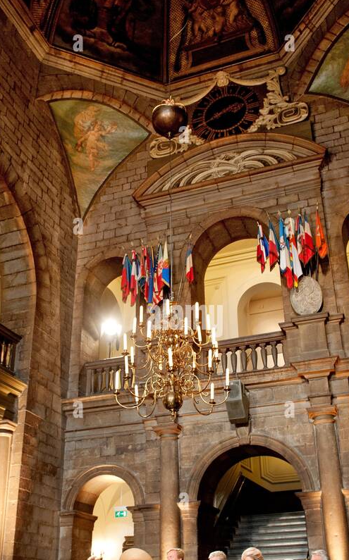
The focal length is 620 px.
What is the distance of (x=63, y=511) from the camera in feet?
34.9

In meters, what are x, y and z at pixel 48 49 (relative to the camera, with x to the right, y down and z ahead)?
(-2.57, -4.66, 13.27)

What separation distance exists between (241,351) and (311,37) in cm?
673

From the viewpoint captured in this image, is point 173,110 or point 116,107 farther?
point 116,107

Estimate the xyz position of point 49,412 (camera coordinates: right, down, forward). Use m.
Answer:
(-2.27, 2.41, 11.06)

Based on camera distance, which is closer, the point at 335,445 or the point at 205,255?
the point at 335,445

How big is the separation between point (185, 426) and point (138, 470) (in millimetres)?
1188

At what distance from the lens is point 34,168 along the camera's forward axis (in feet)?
40.5

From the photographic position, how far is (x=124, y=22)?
14276 millimetres

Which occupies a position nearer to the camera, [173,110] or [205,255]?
[173,110]

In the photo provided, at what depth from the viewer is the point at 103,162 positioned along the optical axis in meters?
13.9

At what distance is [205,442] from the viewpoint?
1028 cm

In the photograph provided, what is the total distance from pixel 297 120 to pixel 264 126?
651mm

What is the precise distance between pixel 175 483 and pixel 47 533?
2.41 m

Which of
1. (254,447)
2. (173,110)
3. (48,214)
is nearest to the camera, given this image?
(173,110)

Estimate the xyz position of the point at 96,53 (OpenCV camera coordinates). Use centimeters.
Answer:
(-167, -480, 1387)

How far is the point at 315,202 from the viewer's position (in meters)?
11.6

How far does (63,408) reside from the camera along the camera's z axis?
1156 centimetres

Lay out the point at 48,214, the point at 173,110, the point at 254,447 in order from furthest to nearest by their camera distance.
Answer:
the point at 48,214 > the point at 254,447 > the point at 173,110

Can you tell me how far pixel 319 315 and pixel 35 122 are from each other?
22.3 ft

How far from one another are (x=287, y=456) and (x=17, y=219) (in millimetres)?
6375

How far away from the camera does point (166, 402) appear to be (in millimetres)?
6730

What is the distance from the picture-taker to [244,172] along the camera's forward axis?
12246 mm
